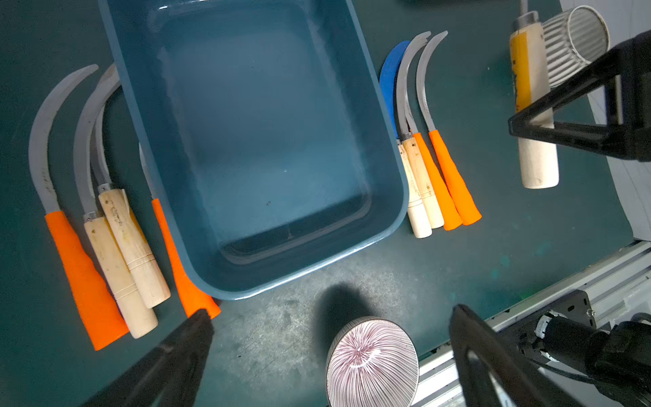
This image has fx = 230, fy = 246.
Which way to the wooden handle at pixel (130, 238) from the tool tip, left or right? left
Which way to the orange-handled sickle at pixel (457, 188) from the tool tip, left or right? right
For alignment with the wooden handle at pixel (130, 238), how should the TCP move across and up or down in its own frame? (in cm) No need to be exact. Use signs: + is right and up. [-21, -6]
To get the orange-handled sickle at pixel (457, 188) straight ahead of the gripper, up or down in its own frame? down
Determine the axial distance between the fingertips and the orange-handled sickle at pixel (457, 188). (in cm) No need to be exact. 25
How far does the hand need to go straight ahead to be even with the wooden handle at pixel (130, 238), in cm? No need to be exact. 14
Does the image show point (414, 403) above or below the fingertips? below
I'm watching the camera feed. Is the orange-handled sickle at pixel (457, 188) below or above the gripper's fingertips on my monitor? above
